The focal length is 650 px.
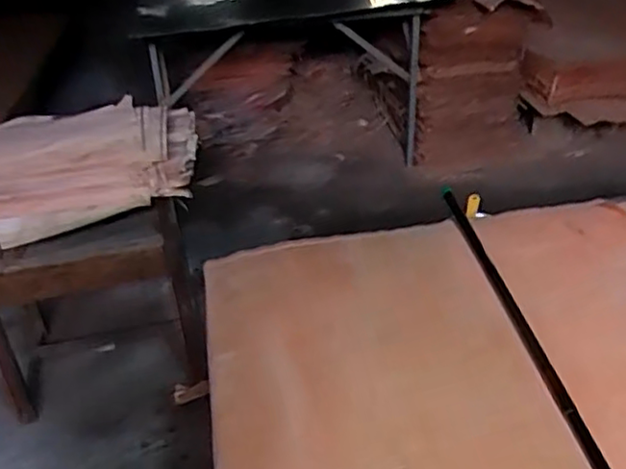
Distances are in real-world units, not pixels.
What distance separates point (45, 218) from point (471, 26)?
186.0 cm

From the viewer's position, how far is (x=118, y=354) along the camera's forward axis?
223.7 centimetres

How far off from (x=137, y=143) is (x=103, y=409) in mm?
840

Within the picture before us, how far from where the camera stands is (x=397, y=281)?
1.130 m

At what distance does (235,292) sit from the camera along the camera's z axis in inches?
44.51

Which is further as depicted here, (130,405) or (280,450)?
(130,405)

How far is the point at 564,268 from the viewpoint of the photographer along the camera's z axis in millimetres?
1134

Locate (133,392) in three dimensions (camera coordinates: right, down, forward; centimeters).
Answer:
(-56.4, 49.6, 203.2)

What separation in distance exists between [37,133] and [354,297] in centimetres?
117.4

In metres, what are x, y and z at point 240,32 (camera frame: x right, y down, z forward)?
(-0.294, -0.824, 2.655)

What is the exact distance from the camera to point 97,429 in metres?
1.911

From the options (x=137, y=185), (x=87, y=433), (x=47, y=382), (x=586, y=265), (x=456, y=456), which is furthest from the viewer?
(x=47, y=382)

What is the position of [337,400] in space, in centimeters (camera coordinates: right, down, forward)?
(3.4, 23.7, 93.5)

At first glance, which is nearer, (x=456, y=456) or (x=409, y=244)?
(x=456, y=456)

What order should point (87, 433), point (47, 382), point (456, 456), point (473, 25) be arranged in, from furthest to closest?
point (473, 25) → point (47, 382) → point (87, 433) → point (456, 456)

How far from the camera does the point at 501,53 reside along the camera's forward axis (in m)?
2.780

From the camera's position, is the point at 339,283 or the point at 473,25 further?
the point at 473,25

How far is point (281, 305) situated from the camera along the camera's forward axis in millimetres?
1107

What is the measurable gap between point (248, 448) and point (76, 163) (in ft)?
3.395

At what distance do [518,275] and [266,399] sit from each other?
0.459 m

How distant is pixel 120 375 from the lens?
212.8 centimetres

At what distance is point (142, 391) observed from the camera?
200.6cm

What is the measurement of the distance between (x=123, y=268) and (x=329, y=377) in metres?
1.000
